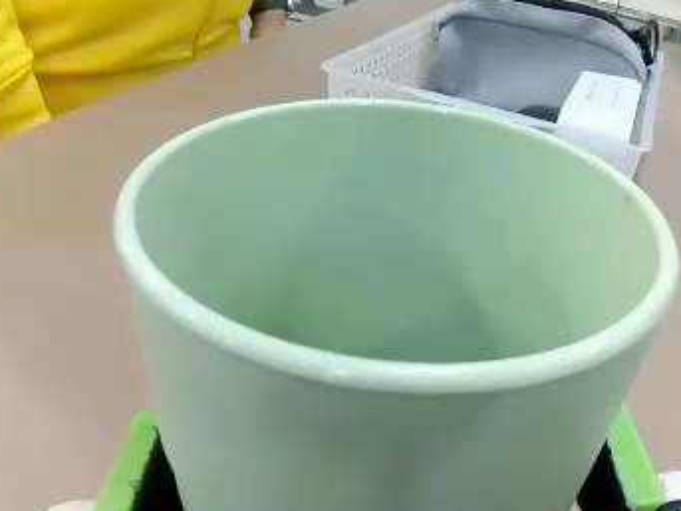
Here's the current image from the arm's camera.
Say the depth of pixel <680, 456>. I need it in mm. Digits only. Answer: 287
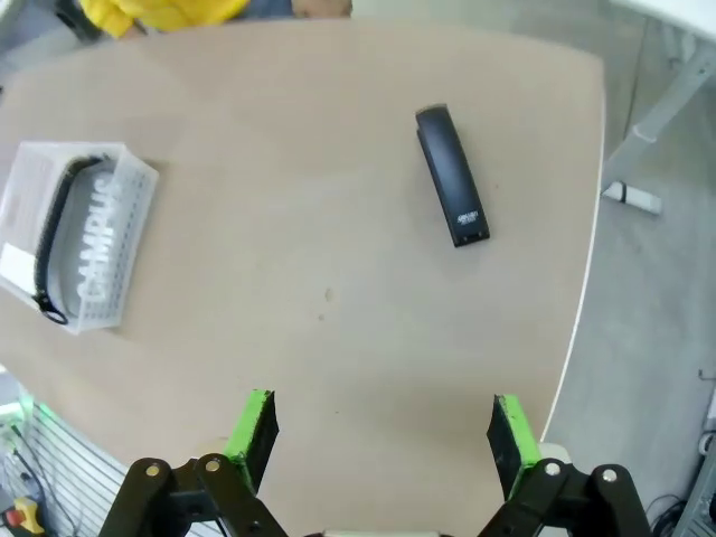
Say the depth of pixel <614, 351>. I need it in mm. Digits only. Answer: 1092
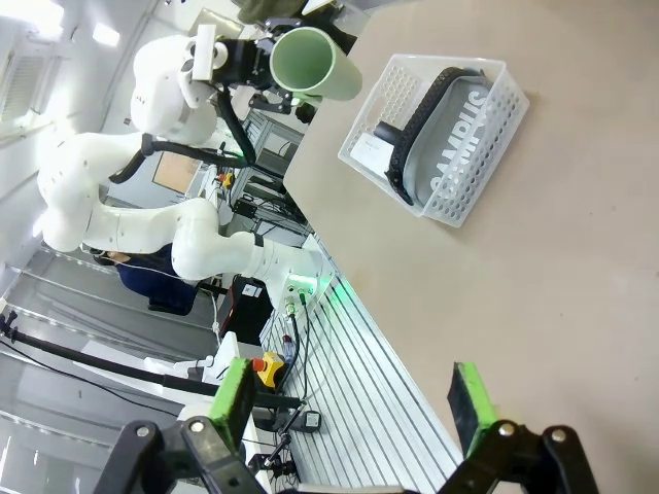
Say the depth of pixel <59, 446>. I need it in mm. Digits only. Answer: 2020
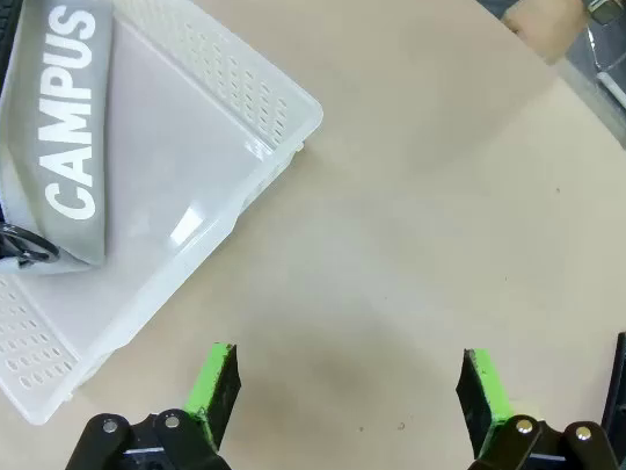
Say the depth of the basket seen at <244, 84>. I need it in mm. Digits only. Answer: 229
